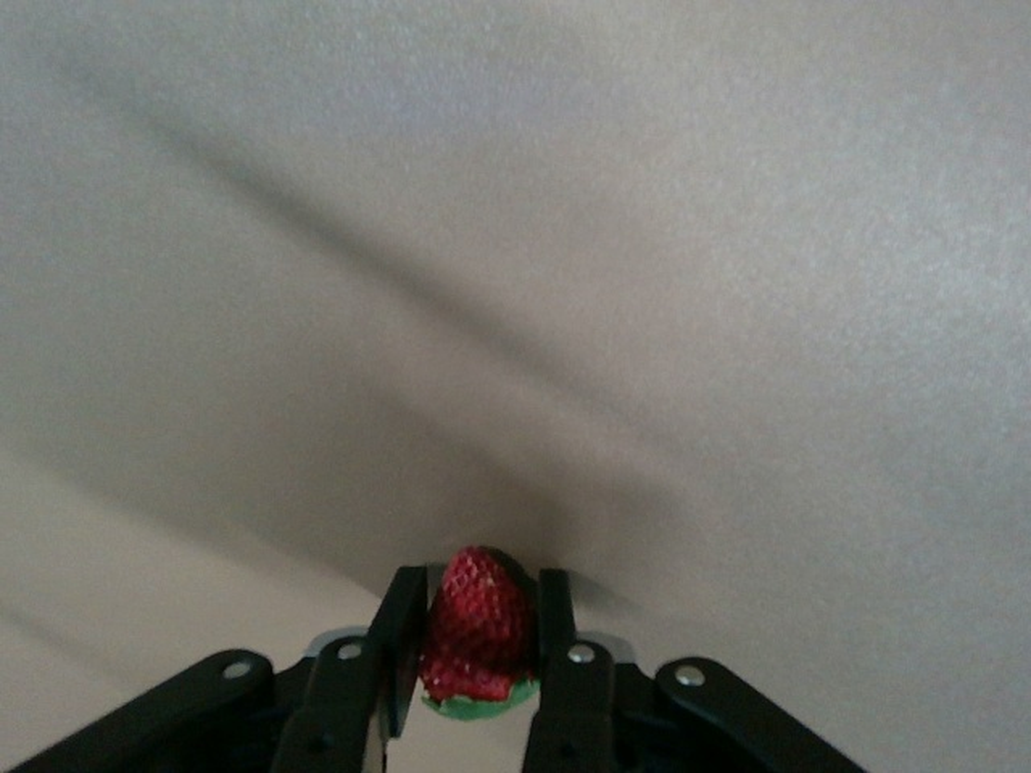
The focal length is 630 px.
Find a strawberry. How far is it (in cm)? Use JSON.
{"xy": [477, 656], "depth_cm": 13.7}
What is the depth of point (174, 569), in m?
0.17
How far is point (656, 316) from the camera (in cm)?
12.9
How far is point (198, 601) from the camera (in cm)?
17.5
